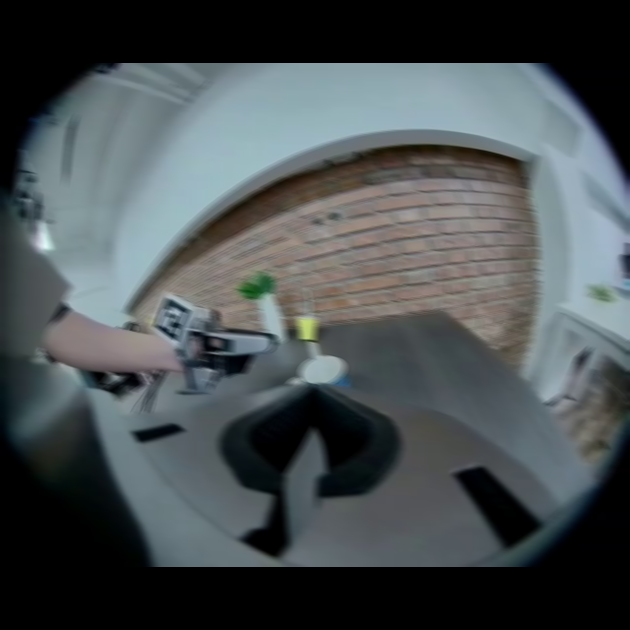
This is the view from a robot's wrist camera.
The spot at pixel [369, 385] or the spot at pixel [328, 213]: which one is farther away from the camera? The spot at pixel [328, 213].
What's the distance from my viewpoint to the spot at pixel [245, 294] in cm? 56.1 centimetres.
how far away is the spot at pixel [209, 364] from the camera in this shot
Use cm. 21.1 centimetres.
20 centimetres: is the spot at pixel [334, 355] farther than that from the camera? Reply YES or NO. YES.
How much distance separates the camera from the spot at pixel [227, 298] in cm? 81.8 centimetres.
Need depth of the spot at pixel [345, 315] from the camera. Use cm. 64.4 centimetres.
